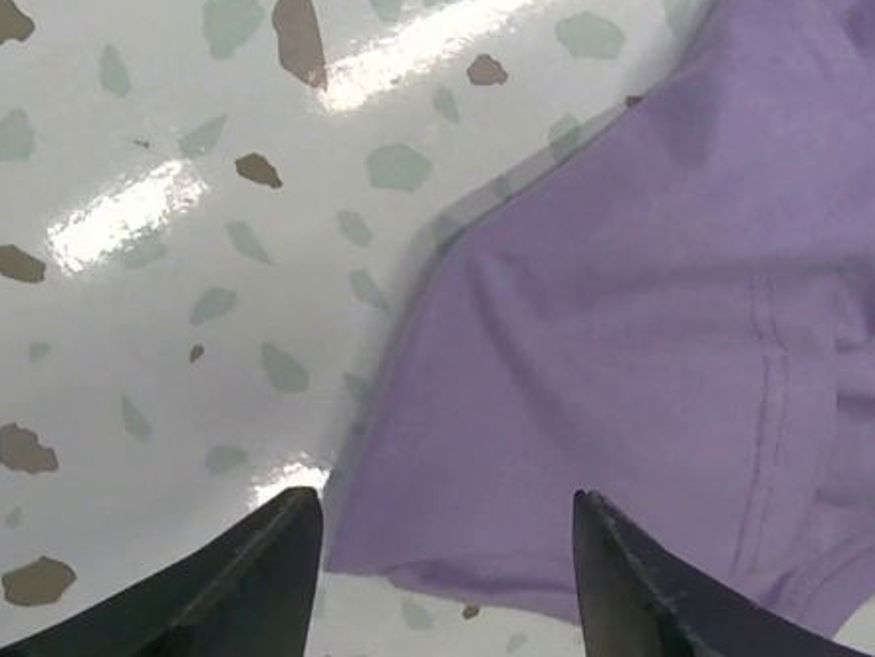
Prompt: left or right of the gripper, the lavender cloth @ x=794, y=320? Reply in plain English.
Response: Relative to my fingers, the lavender cloth @ x=794, y=320 is on my right.

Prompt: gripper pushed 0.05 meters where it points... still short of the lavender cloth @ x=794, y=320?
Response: Yes.

